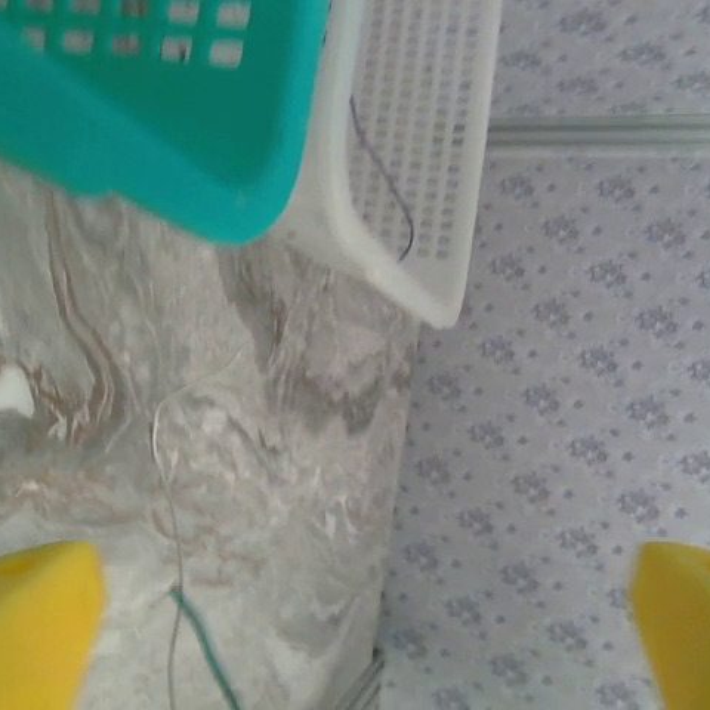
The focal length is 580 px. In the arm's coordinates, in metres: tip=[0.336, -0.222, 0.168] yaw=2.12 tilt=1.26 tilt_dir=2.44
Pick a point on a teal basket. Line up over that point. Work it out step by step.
Teal basket: at (169, 104)
Going straight down, the gripper lands: left of the image
Offset right in the image ≈ 0.047 m
Offset up in the image ≈ 0.091 m
Image right, in the arm's axes = (cos(yaw), sin(yaw)) = (cos(2.12), sin(2.12)) = (-0.522, 0.853)
Image up, in the arm's axes = (-sin(yaw), cos(yaw)) = (-0.853, -0.522)
Move = offset right · image right + offset up · image up = 0.047 · (-0.522, 0.853) + 0.091 · (-0.853, -0.522) = (-0.102, -0.007) m
Goal = tip + move = (0.336, -0.222) + (-0.102, -0.007) = (0.234, -0.229) m
Distance to move = √((-0.102)² + (-0.007)²) = 0.102 m
Lined up before moving (within 0.02 m)? 0.102 ≥ 0.02, so no
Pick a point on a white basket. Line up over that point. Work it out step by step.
White basket: at (419, 80)
Going straight down, the gripper lands: left of the image
Offset right in the image ≈ 0.353 m
Offset up in the image ≈ 0.186 m
Image right, in the arm's axes = (cos(yaw), sin(yaw)) = (cos(2.12), sin(2.12)) = (-0.522, 0.853)
Image up, in the arm's axes = (-sin(yaw), cos(yaw)) = (-0.853, -0.522)
Move = offset right · image right + offset up · image up = 0.353 · (-0.522, 0.853) + 0.186 · (-0.853, -0.522) = (-0.343, 0.204) m
Goal = tip + move = (0.336, -0.222) + (-0.343, 0.204) = (-0.007, -0.018) m
Distance to move = √((-0.343)² + 0.204²) = 0.399 m
Lined up before moving (within 0.02 m)? 0.399 ≥ 0.02, so no
